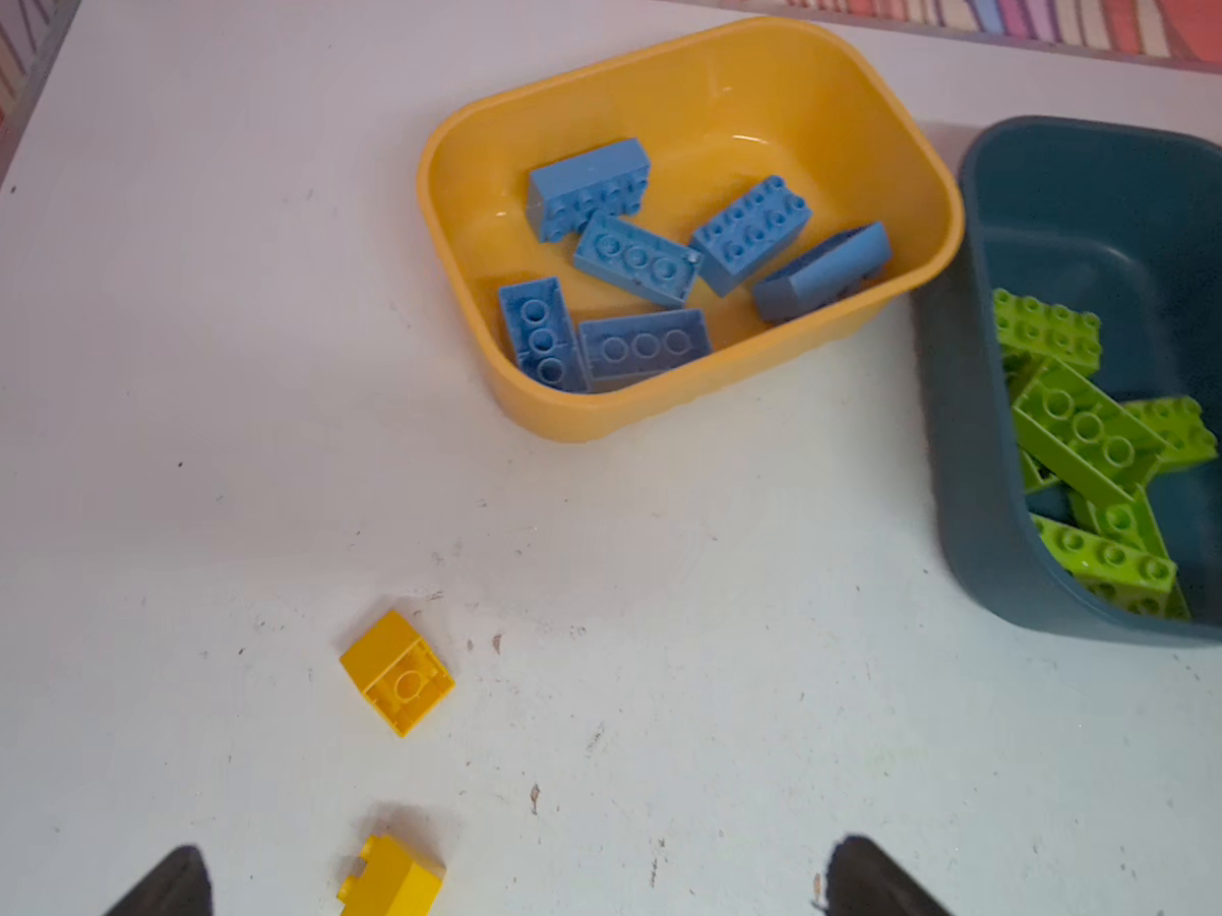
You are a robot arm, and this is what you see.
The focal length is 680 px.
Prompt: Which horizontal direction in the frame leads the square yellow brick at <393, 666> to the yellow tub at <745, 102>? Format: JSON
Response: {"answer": "right"}

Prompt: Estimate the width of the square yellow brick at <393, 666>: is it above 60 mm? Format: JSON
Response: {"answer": false}

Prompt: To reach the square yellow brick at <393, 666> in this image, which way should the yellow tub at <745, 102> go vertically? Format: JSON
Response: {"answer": "down"}

